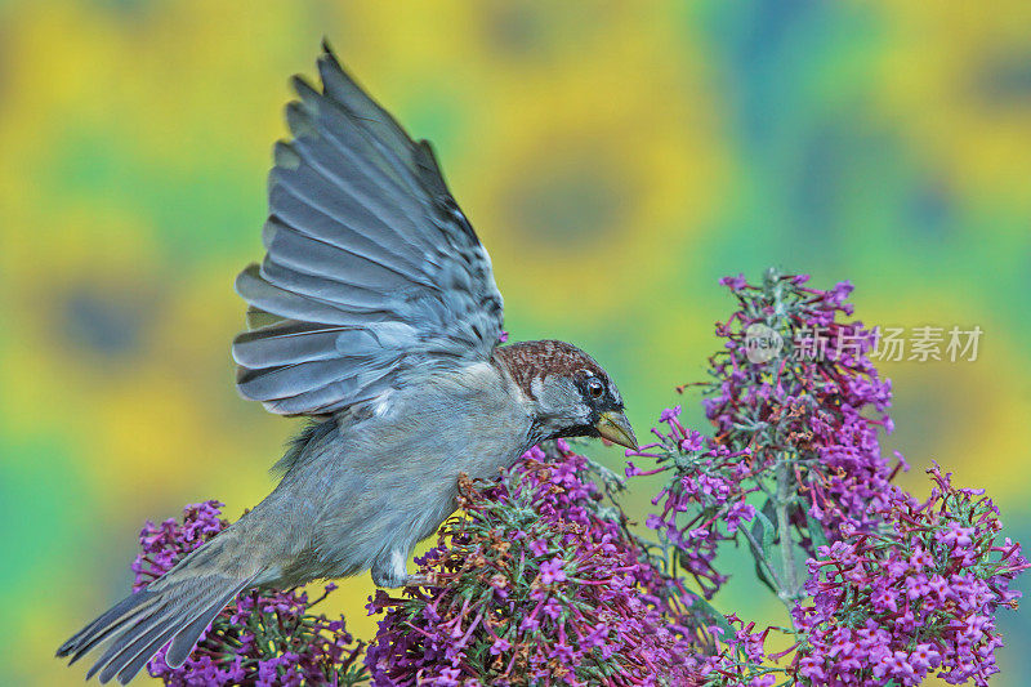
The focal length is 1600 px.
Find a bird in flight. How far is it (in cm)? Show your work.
Position in the image: (362, 379)
Edge pixels: (177, 663), (429, 147)
Size in pixels = sqrt((429 - 177)^2 + (663 - 147)^2) = 574 px
True size ≈ 13.0 cm
Depth = focal length * true size / size in pixels = 1600 * 13.0 / 574 = 36.2 cm
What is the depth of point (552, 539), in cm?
29.9
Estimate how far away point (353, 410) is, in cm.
37.4
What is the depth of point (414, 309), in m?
0.363
